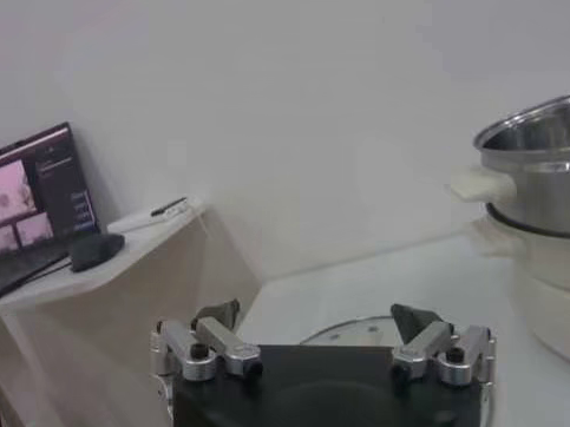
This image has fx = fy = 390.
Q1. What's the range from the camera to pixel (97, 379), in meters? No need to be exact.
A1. 1.06 meters

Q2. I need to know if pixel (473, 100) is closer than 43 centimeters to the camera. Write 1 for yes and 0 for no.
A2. 0

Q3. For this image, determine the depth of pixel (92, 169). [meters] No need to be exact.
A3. 0.87 meters

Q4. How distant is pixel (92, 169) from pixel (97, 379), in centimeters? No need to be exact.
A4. 58 centimeters

